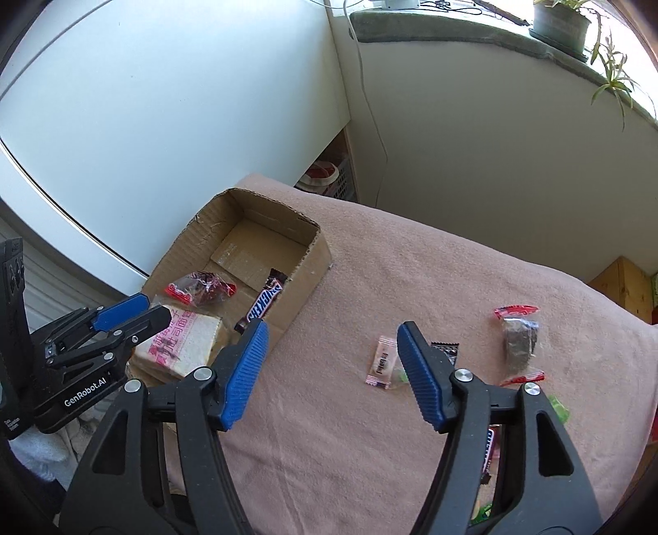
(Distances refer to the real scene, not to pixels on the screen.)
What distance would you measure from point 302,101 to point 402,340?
517mm

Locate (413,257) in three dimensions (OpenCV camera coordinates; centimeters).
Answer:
(9.1, -0.3, 26.8)

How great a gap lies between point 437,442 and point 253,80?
21.54 inches

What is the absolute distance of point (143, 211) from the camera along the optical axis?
0.272 m

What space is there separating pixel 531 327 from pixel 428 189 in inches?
23.15

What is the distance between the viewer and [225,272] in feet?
1.011

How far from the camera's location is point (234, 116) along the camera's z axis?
341mm

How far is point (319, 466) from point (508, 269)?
0.937ft

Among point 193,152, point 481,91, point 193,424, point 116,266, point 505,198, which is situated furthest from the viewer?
point 505,198

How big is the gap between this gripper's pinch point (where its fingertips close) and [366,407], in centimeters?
13.2

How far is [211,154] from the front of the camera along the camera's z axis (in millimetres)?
338

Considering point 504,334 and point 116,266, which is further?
point 116,266

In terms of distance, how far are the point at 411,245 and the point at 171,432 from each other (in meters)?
0.373

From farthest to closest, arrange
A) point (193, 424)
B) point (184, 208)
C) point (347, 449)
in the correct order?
point (184, 208) → point (347, 449) → point (193, 424)

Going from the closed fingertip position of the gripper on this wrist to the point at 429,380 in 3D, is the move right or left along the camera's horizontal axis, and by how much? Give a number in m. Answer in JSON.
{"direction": "right", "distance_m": 0.032}

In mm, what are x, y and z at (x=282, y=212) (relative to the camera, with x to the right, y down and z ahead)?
(-53, -53, 275)

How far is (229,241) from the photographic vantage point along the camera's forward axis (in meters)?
0.329

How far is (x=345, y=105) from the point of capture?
1.951ft

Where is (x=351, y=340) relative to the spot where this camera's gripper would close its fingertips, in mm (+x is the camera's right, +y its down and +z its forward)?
(20, 42, 112)

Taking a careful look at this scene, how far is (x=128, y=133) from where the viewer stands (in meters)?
0.207

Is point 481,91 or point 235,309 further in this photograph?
point 481,91

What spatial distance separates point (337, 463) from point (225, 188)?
1.367 feet

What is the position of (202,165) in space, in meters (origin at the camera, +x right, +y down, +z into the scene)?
(-0.194, -0.144, 0.332)

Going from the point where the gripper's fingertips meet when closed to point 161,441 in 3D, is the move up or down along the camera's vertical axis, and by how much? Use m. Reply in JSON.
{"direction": "down", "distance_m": 0.023}

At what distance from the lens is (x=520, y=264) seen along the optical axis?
236mm

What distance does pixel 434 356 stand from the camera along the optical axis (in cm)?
8.5

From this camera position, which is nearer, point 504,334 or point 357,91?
point 504,334
